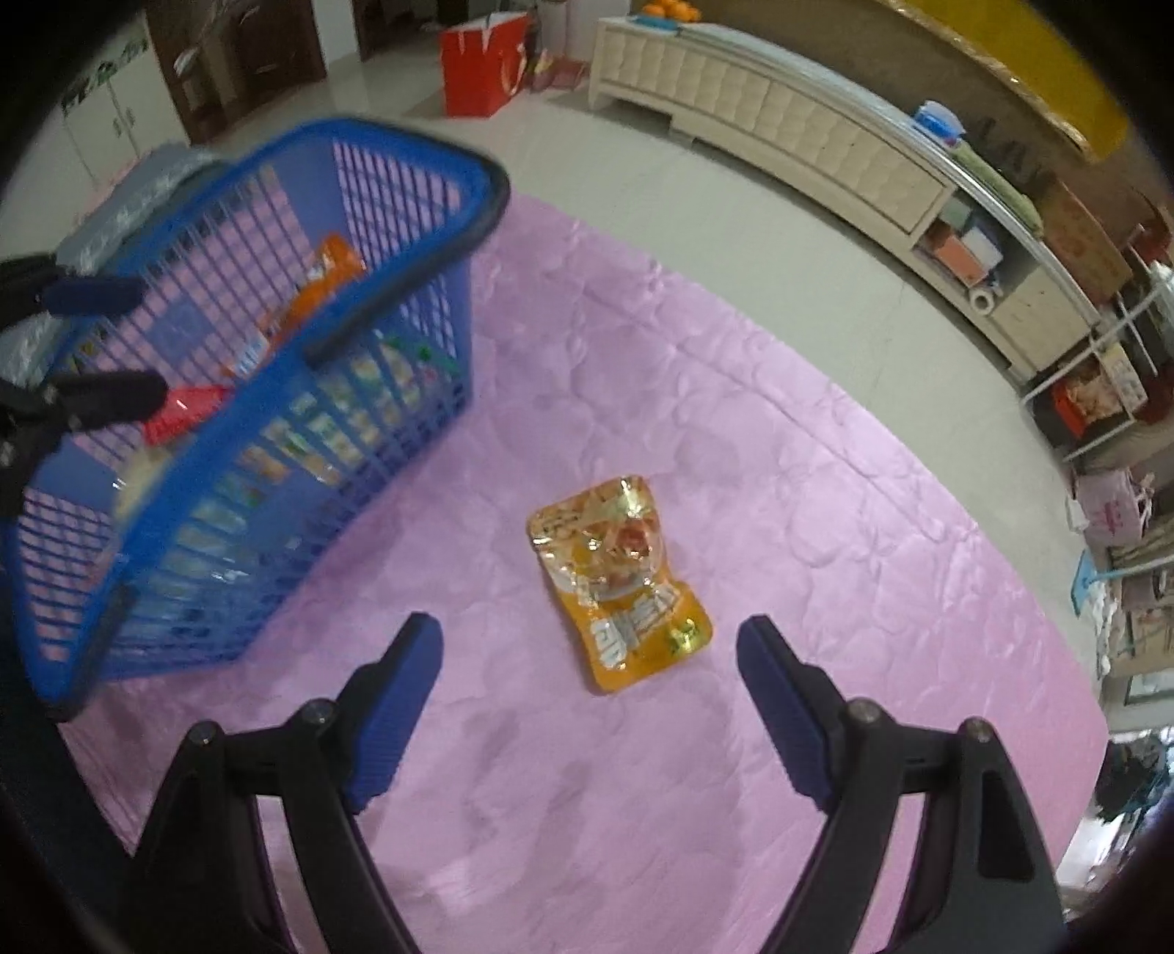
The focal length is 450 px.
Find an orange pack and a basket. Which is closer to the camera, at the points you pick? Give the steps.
Orange pack: pixel (601, 544), depth ~ 20.4 cm
Basket: pixel (295, 439), depth ~ 12.6 cm
Comparison: 12.6 < 20.4
Closer to the camera: basket
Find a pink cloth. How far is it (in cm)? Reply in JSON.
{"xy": [544, 816], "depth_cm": 16.7}
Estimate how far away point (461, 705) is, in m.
0.181
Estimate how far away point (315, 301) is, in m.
0.210
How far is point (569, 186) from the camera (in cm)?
94.9
